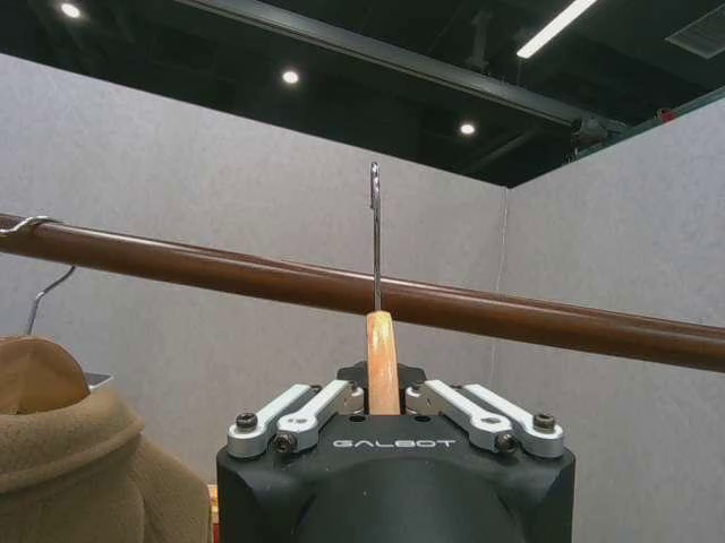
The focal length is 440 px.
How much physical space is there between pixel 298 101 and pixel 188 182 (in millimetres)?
2459

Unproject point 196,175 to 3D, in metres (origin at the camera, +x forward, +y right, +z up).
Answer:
(1.118, -0.406, 0.247)

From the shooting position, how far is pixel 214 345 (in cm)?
114.5

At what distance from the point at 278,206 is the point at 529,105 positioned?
2.691m

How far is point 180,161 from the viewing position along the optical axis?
43.80 inches

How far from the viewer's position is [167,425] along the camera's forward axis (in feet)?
3.598

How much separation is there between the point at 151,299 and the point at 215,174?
35.5 centimetres

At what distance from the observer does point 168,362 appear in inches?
43.87

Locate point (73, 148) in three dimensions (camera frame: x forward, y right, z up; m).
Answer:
(1.056, -0.682, 0.300)

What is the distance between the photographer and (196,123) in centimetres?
112.6

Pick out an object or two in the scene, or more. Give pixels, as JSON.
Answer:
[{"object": "wire hook", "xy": [376, 233]}, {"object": "wooden hanger", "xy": [383, 362]}]

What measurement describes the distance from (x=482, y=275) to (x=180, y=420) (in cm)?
91.6

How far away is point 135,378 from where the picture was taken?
1091mm

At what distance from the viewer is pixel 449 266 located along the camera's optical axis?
1.287m

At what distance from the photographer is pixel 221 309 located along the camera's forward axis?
45.43 inches
